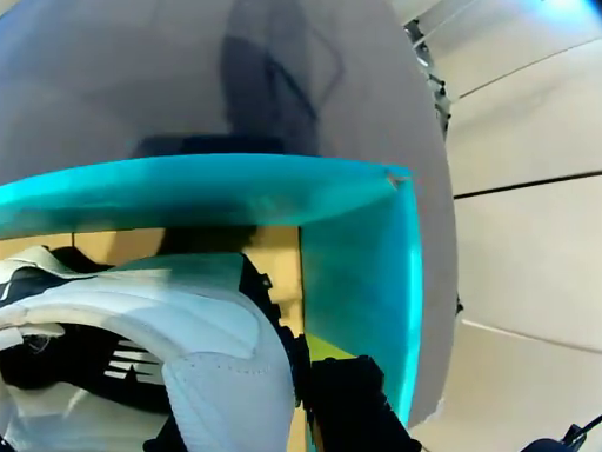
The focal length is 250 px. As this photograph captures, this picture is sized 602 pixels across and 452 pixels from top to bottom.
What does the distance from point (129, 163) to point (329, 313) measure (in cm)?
15.1

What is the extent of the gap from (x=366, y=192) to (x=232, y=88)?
194mm

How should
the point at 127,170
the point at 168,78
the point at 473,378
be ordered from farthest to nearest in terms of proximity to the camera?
1. the point at 473,378
2. the point at 168,78
3. the point at 127,170

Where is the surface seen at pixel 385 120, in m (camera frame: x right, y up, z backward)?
(0.104, 0.129, -0.275)

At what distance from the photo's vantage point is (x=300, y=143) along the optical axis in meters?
0.235

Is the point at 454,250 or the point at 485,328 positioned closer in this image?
the point at 454,250

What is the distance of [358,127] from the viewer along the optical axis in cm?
26.0

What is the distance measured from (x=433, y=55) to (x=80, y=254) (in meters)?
2.175

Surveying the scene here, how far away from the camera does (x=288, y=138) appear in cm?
23.2

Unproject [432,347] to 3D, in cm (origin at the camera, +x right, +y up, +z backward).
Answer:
(18.3, -16.2, -27.7)

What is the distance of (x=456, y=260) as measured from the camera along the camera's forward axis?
300 mm

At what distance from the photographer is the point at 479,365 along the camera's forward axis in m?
0.960

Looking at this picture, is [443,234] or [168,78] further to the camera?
[443,234]

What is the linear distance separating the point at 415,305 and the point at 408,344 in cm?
1.8

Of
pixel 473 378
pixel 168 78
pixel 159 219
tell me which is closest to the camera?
pixel 159 219

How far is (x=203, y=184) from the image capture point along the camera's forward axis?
0.267 ft

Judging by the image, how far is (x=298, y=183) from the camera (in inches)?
3.61

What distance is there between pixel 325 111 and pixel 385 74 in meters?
0.133

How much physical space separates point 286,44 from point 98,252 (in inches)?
11.86

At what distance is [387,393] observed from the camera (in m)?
0.099

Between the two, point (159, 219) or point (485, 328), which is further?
point (485, 328)

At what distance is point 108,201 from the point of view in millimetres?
83

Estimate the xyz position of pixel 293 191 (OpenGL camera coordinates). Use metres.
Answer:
(-0.003, 0.014, -0.103)
